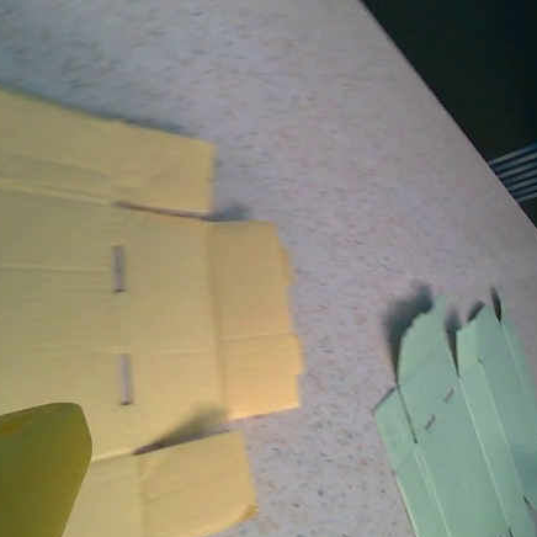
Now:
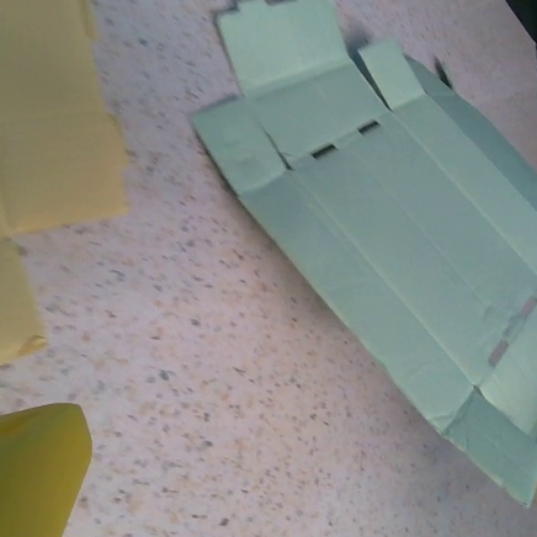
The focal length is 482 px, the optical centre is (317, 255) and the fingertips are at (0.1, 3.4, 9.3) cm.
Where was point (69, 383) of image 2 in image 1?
out of view
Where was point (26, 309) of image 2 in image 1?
[247, 483]
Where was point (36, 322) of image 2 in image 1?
[254, 493]
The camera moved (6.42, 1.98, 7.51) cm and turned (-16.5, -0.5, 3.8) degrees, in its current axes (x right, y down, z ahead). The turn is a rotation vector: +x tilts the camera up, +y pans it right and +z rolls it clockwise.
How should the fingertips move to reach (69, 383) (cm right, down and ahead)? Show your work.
Same point in image 1: out of view, so can't triangulate
Depth by eye ≈ 17.1 cm
Right of the camera = (x - centre x) * depth / focal length = (69 - 317) * 17.1 / 482 = -8.8 cm
Down from the camera = (y - centre y) * depth / focal length = (383 - 255) * 17.1 / 482 = 4.5 cm
From the fingertips = (right, down, depth) - fingertips = (-8.8, 4.5, 17.1) - (0.1, 3.4, 9.3) = (-8.9, 1.1, 7.8) cm
Between the fingers? no
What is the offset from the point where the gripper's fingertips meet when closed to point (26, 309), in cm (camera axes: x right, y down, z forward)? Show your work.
Same point in image 1: (247, 483)
Lens distortion: small
Without the rotation = (247, 483) rotated by (16.5, 0.5, -3.8) degrees = (267, 333)
Parallax in x = 267 - 26 = 241 px
Pixels from centre = 267 - 317 = -50 px
Depth = (focal length * move right - pixels from centre * move ahead) / parallax = (482 * 6.42 - (-50) * 7.51) / 241 = (3094.44 - (-375.5)) / 241 = 3469.94 / 241 = 14.4 cm
Right of the camera = (x - centre x) * depth / focal length = (26 - 317) * 14.4 / 482 = -8.7 cm
Down from the camera = (y - centre y) * depth / focal length = (309 - 255) * 14.4 / 482 = 1.6 cm
From the fingertips = (right, down, depth) - fingertips = (-8.7, 1.6, 14.4) - (0.1, 3.4, 9.3) = (-8.8, -1.8, 5.1) cm
Between the fingers? no
